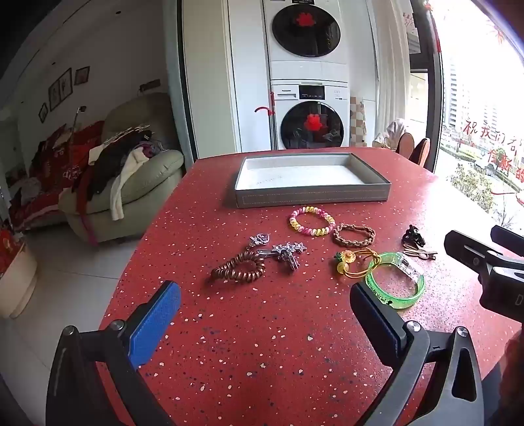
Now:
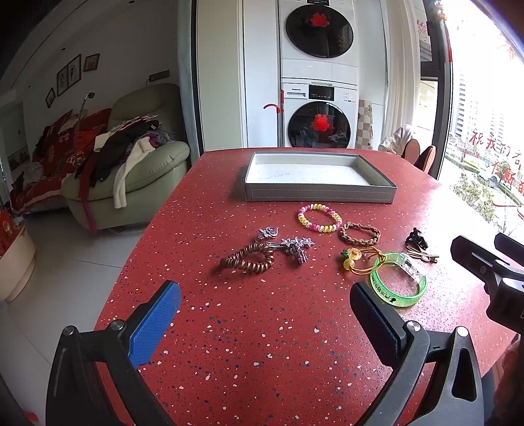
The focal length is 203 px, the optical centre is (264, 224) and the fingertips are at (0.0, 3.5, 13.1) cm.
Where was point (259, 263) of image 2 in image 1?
[250, 272]
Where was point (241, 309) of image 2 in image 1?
[234, 319]
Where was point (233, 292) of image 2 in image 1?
[226, 302]
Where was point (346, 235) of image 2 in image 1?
[339, 238]
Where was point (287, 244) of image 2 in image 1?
[278, 250]
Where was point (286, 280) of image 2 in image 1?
[279, 287]
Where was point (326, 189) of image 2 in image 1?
[318, 191]
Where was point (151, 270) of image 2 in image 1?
[145, 283]
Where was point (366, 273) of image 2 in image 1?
[361, 275]
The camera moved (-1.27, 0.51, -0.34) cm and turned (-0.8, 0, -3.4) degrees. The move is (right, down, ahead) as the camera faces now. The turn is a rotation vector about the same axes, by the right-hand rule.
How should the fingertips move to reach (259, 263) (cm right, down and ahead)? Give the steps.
Same point in image 1: (250, 272)
Lens distortion: small
With the camera's turn undone = (250, 272) rotated by (0.8, 0, 3.4) degrees = (247, 268)
Disparity in x = 247 - 259 = -12 px
Pixels from centre = 247 - 264 = -17 px
Depth = (focal length * move right - pixels from centre * move ahead) / disparity = (203 * (-1.27) - (-17) * (-0.34)) / (-12) = (-257.81 - 5.78) / (-12) = -263.59 / (-12) = 22.0 cm
Right of the camera ≈ -0.5 cm
Down from the camera ≈ 4.4 cm
From the fingertips = (right, down, depth) - fingertips = (-0.5, 4.4, 22.0) - (0.0, 3.5, 13.1) = (-0.5, 0.9, 8.9) cm
Is that point where the fingertips would close? no
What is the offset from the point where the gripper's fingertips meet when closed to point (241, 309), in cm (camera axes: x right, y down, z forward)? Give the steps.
Same point in image 1: (234, 319)
Lens distortion: too large to triangulate
Depth by eye ≈ 18.4 cm
Right of the camera ≈ -2.2 cm
Down from the camera ≈ 8.3 cm
From the fingertips = (right, down, depth) - fingertips = (-2.2, 8.3, 18.4) - (0.0, 3.5, 13.1) = (-2.2, 4.8, 5.3) cm
Is that point where the fingertips would close? no
